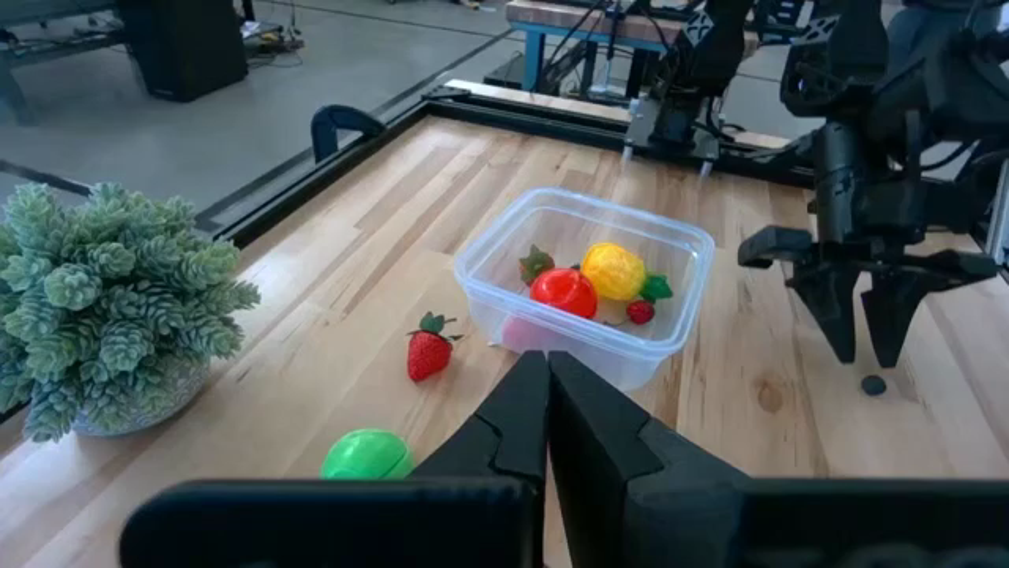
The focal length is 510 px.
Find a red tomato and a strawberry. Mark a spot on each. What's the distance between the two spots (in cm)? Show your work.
Red tomato: pixel (562, 289), depth ≈ 39.1 cm
Strawberry: pixel (429, 354), depth ≈ 36.5 cm
Gap across the image ≈ 10.7 cm
Depth gap = 39.1 - 36.5 = 2.6 cm
Distance = √(gap across the image² + depth gap²) = √(10.7² + 2.6²) = 11.0 cm
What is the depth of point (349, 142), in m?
0.64
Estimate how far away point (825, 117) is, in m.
0.42
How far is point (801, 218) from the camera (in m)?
0.60
